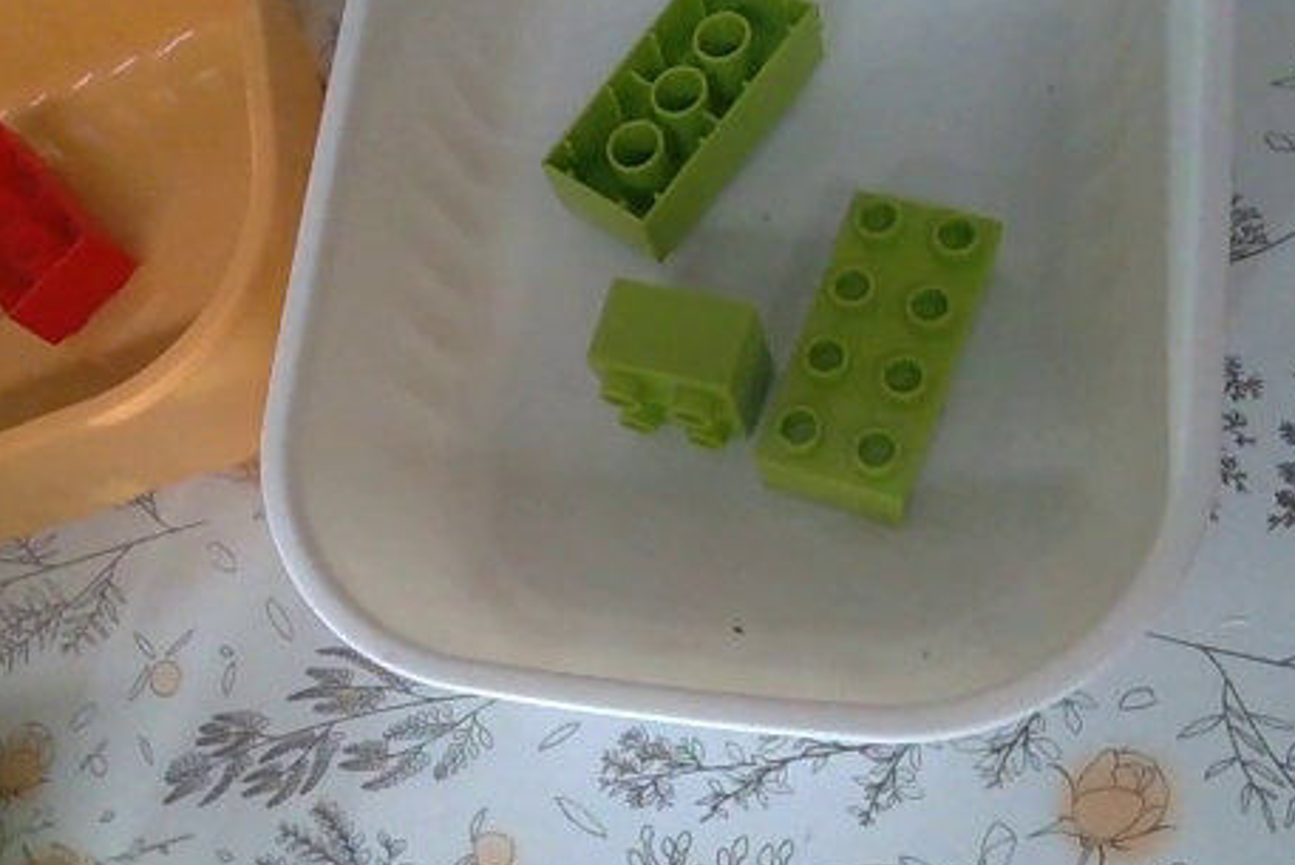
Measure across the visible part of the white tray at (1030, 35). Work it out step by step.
True size ≈ 16.2 cm
Edge pixels: (292, 294), (1219, 312)
Size in the image = sqrt((1219 - 292)^2 + (312 - 294)^2) = 927 px
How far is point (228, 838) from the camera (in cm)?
26.8
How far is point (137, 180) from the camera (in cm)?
31.8
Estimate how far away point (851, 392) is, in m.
0.226
